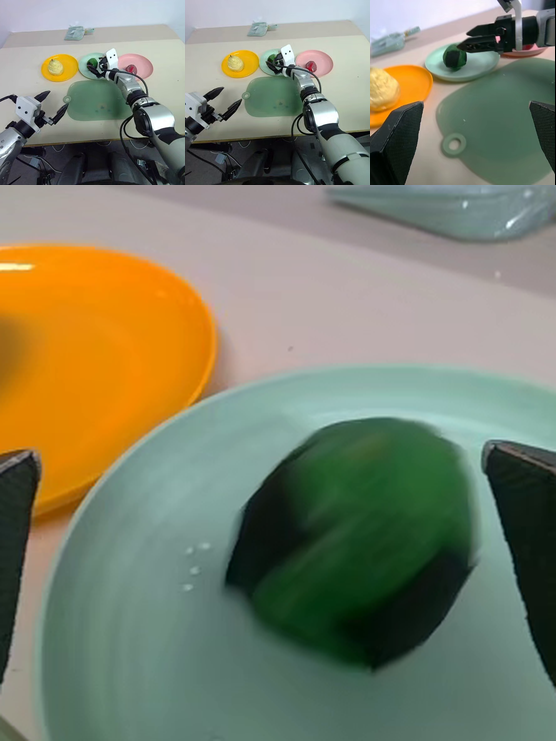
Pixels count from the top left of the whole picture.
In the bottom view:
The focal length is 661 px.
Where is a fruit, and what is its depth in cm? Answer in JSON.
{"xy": [361, 543], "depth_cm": 13.9}
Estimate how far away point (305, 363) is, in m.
0.262
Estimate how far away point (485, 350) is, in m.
0.263
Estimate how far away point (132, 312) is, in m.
0.292
